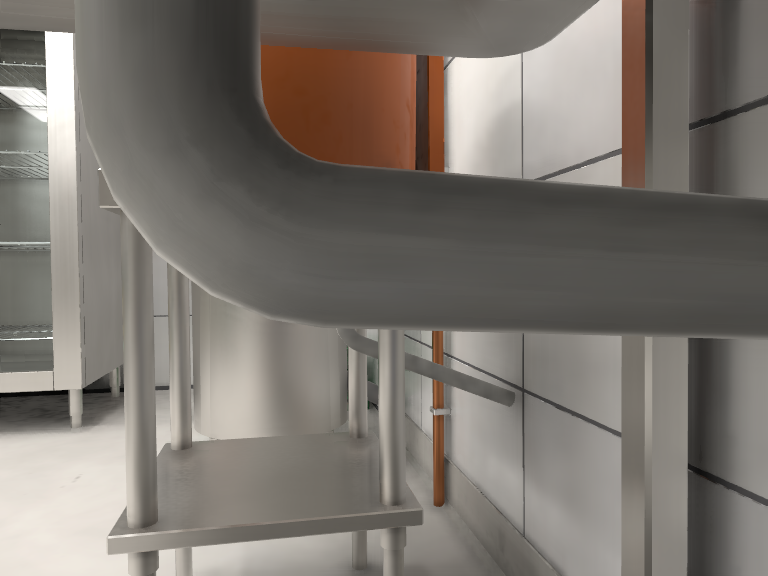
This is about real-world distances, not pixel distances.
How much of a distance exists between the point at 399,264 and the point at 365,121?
0.54 metres

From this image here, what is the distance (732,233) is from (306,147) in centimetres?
50.4

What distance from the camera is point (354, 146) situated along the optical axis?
63.3 cm

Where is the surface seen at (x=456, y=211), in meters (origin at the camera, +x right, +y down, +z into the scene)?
(0.017, -0.018, 0.135)

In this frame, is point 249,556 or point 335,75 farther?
point 249,556

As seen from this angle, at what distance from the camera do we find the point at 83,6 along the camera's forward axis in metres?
0.12

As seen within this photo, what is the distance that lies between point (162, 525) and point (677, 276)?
24.83 inches

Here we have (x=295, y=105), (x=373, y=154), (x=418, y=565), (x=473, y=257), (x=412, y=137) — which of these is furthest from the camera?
(x=418, y=565)

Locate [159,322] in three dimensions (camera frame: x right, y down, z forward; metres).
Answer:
(-0.950, 0.146, 2.457)

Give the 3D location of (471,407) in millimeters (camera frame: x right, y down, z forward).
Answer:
(163, 222, 1080)

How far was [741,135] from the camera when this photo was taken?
0.45 m

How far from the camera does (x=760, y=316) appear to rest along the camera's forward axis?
155 millimetres

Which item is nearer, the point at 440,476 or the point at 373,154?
the point at 373,154

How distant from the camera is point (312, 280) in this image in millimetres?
129

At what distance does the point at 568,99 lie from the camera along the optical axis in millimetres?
713

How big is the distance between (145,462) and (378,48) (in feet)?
1.60

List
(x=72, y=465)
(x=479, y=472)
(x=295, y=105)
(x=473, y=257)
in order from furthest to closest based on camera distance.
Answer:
(x=72, y=465) → (x=479, y=472) → (x=295, y=105) → (x=473, y=257)

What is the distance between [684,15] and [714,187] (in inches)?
5.53

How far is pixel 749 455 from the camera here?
17.70 inches

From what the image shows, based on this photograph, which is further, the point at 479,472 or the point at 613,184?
the point at 479,472

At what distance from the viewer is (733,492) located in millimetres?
466

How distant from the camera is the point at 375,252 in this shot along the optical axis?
0.13m

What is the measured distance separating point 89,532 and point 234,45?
122.9 cm
